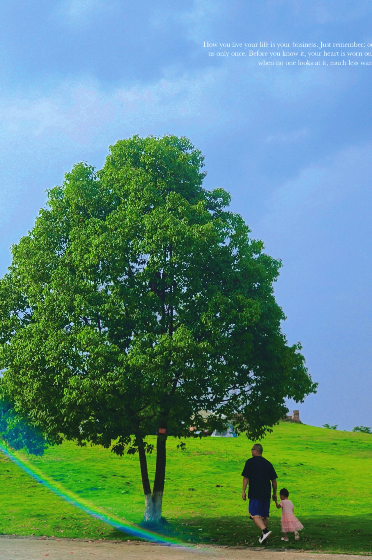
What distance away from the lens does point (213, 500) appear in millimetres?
27859

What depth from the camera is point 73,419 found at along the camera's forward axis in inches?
675

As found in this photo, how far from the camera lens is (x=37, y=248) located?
19.9 m

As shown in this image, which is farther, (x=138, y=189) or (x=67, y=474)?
(x=67, y=474)

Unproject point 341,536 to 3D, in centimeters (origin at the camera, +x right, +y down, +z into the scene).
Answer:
(543, 898, 1744)

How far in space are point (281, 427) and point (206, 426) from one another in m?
44.3

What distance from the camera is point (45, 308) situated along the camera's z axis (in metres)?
18.3

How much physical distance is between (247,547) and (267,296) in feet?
29.3

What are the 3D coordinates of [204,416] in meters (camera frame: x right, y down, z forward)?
(1.68, 12.40, 45.34)

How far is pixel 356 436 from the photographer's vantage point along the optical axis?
5862 centimetres

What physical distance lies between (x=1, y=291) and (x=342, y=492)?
82.4 ft

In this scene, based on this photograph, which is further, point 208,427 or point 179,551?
point 208,427

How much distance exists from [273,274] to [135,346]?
7.08 metres

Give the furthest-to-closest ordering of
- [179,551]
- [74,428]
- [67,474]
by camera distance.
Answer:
[67,474] → [74,428] → [179,551]

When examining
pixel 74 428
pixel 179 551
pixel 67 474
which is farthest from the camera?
pixel 67 474

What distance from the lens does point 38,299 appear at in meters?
19.4

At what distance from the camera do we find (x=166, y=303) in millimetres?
18719

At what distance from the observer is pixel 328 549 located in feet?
47.1

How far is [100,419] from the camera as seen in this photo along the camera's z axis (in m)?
17.6

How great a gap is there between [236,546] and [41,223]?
45.3ft

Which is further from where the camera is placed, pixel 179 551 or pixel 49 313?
pixel 49 313

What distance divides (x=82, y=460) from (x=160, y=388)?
22986 mm

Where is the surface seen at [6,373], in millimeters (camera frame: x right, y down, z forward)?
(-6557, 3441, 18234)
